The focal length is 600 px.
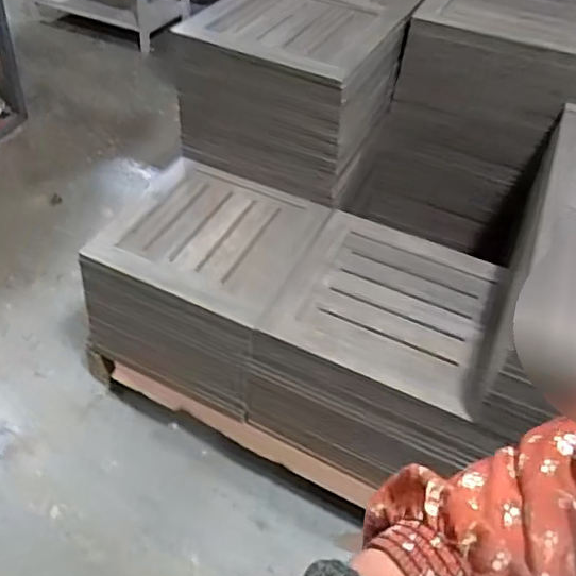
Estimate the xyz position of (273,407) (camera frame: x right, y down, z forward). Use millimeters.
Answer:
(-29, 222, 1175)

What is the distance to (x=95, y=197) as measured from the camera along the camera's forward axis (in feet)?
6.187

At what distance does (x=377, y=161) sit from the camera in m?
1.609

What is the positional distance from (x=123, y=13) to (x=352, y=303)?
195.0 centimetres

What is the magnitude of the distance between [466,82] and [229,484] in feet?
3.375

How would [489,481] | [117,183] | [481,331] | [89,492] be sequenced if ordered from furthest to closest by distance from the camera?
[117,183], [89,492], [481,331], [489,481]

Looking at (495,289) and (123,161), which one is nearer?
(495,289)

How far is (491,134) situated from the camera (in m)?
1.447

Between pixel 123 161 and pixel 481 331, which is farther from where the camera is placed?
pixel 123 161

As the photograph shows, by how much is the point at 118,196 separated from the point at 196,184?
0.680 meters

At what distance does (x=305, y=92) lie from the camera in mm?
1114

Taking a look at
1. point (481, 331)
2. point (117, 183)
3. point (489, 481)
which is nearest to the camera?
point (489, 481)

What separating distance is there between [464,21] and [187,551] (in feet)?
4.073

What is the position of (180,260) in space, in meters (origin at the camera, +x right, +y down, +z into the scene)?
(-0.205, -0.054, 1.137)

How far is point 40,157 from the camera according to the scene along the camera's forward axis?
1.904 metres

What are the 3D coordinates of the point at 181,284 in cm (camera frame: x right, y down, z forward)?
(-19.4, -0.9, 109.2)

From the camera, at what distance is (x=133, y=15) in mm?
2473

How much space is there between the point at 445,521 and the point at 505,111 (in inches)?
50.71

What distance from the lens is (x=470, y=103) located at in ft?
4.615

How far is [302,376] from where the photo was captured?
108.9 cm

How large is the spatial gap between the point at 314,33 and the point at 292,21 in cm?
5.2

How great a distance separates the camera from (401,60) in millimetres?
1368

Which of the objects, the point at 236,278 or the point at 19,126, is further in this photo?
the point at 19,126
